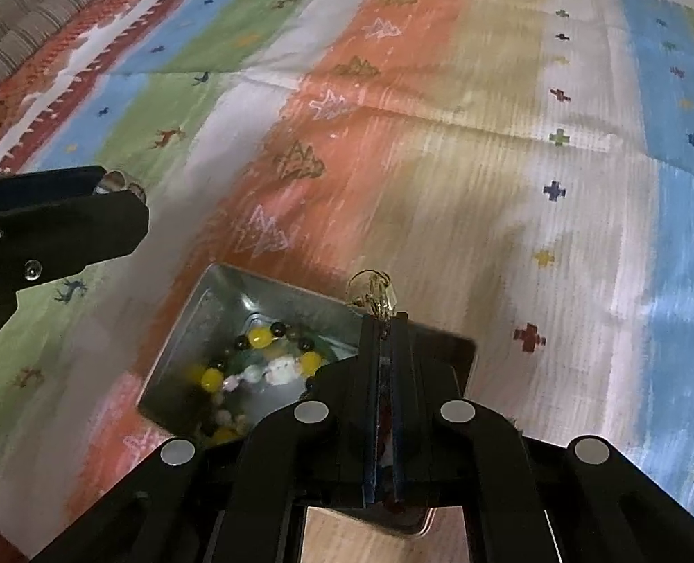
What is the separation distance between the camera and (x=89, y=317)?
273mm

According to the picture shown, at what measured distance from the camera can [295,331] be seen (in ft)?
0.816

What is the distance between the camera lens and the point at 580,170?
276 mm

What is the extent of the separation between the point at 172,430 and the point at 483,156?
0.276m

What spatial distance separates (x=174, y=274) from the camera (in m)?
0.278

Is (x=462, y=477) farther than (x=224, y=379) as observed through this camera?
No

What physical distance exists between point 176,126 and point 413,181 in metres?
0.227

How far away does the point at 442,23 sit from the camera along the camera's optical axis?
0.381 metres

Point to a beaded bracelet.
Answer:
(254,365)

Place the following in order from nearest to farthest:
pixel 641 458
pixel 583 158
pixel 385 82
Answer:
pixel 641 458 < pixel 583 158 < pixel 385 82

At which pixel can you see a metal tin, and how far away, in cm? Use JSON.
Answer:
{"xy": [226, 309], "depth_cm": 23.3}

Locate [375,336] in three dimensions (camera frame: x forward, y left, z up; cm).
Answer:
(11.1, -0.7, -1.5)

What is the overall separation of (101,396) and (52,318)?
0.090 m

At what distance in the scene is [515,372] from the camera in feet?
0.734

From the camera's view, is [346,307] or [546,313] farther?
[546,313]

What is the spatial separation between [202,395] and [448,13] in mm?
433

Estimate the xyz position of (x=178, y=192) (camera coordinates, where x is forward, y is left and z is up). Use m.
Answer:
(0.316, 0.135, 0.067)

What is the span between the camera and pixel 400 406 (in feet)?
0.282

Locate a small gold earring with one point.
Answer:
(369, 292)

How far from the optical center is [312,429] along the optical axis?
0.254 feet
